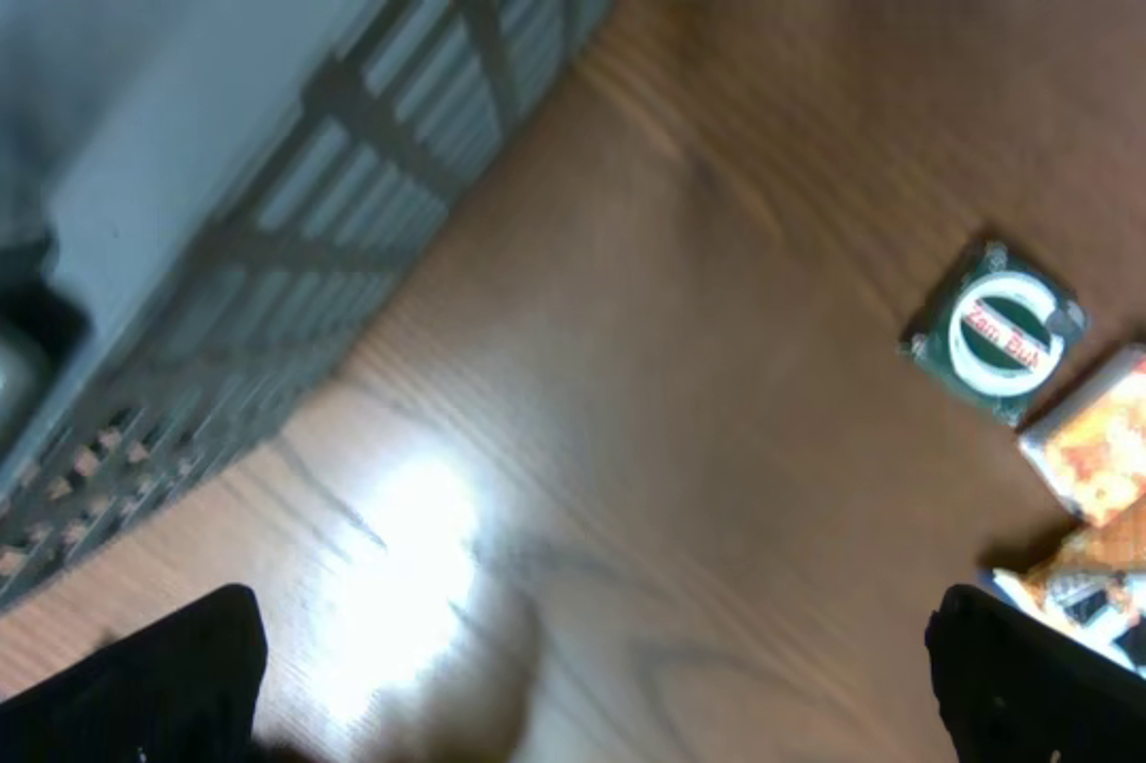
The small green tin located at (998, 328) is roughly 6.5 centimeters across.
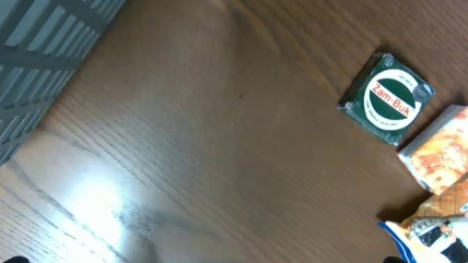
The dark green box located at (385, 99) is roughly 6.5 centimeters across.
